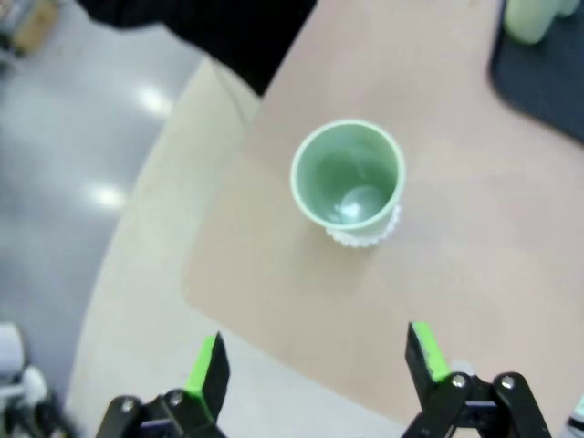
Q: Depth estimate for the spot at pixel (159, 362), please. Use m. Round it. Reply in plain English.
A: Seen from the camera, the spot at pixel (159, 362) lies at a depth of 1.46 m.
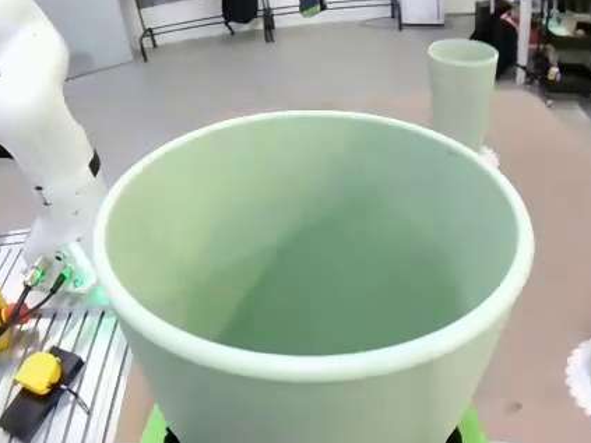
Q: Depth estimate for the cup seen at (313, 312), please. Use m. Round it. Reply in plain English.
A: Seen from the camera, the cup seen at (313, 312) lies at a depth of 0.14 m.
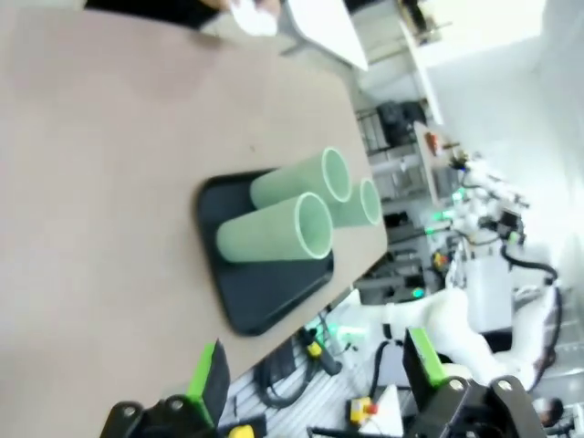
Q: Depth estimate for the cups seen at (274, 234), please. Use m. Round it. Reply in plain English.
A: Seen from the camera, the cups seen at (274, 234) lies at a depth of 0.43 m.
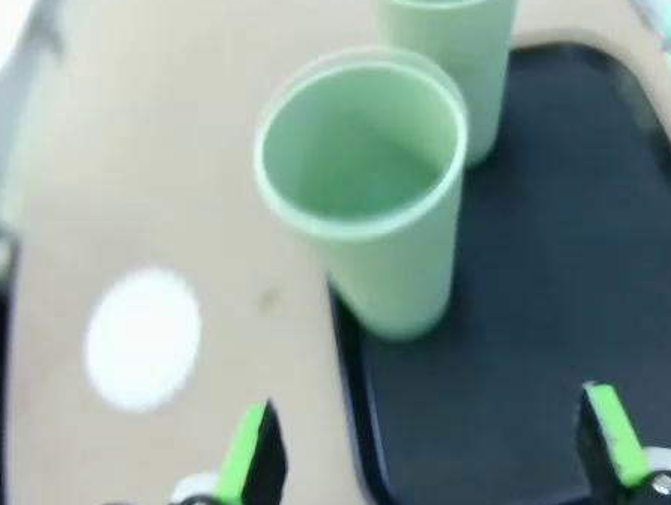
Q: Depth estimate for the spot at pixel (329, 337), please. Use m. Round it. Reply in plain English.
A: Seen from the camera, the spot at pixel (329, 337) lies at a depth of 0.36 m.
